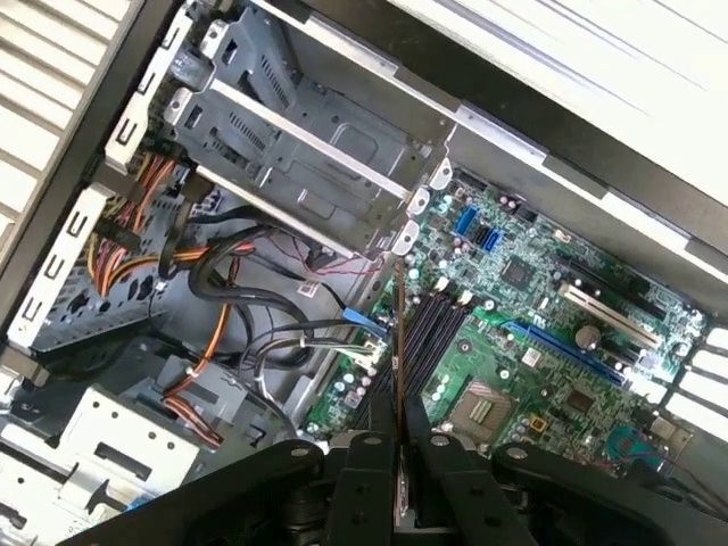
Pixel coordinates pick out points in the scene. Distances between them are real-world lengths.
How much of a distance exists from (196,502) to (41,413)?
19.5 cm

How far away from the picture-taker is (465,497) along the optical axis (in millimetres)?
87

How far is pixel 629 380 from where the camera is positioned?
36.1 centimetres

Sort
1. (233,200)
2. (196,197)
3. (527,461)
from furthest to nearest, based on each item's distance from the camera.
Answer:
(233,200), (196,197), (527,461)

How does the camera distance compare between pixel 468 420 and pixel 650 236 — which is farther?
pixel 468 420

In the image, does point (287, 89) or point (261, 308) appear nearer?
point (287, 89)

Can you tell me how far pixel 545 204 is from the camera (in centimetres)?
32.4

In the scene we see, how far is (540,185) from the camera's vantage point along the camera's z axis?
0.29 m

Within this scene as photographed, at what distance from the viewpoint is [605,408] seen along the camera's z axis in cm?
36.5

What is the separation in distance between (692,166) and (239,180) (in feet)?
1.20

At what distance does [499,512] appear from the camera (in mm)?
82

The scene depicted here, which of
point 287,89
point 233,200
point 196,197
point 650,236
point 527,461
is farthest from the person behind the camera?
point 233,200

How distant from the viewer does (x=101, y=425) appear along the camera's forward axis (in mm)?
213

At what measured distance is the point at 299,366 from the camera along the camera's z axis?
0.37 m

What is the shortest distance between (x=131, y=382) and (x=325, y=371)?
5.66 inches

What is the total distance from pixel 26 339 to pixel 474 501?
0.695ft

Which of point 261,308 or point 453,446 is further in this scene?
point 261,308

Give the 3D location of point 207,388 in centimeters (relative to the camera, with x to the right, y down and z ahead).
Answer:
(-11.1, 7.8, 31.7)

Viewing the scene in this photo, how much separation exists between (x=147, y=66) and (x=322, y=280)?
202 millimetres

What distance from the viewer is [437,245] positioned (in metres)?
0.35

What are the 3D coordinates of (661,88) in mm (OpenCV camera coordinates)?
(245, -156, 366)

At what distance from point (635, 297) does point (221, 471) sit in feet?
1.16

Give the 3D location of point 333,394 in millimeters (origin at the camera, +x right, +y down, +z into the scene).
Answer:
(-25, 94, 362)
